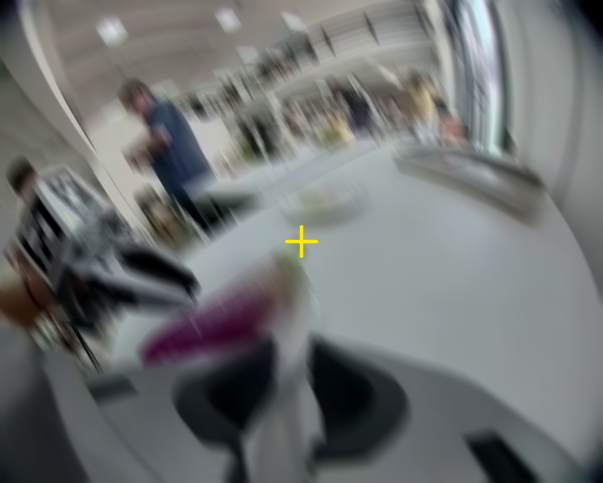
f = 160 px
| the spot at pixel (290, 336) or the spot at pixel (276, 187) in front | spot at pixel (290, 336) |
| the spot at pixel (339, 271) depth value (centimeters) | 16.6 |
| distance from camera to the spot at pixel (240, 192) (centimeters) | 44.3 |
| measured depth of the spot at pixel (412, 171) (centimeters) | 32.4 |
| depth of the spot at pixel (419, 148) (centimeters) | 38.3 |
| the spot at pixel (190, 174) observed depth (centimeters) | 96.0 |
